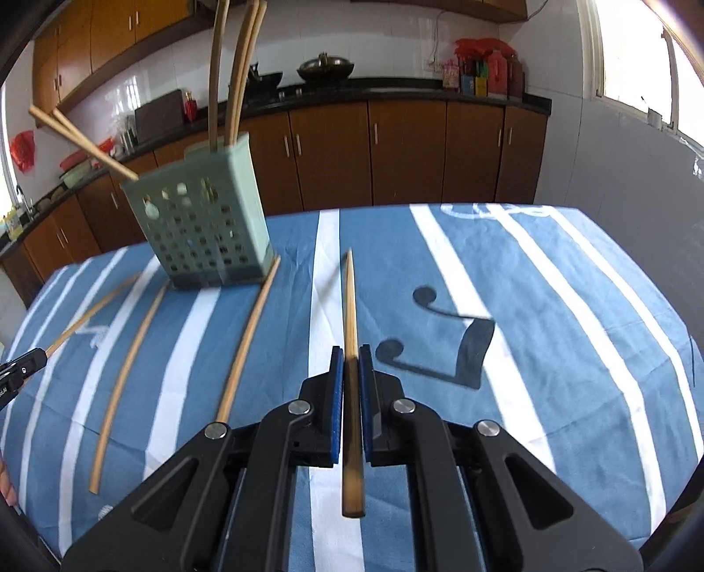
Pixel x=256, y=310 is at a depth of 24 cm.
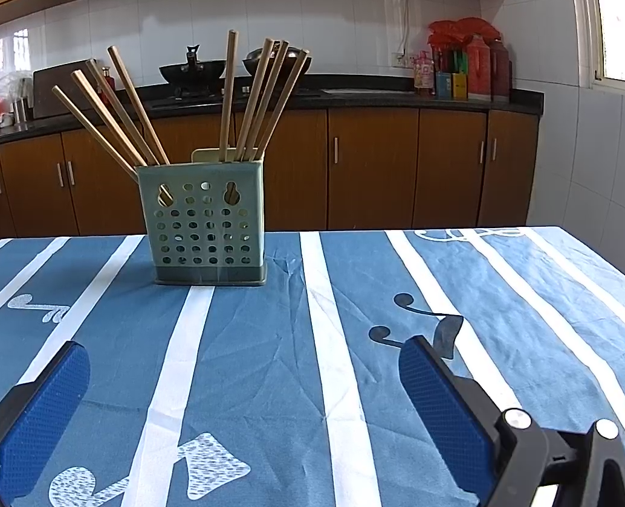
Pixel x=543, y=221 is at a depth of 169 cm.
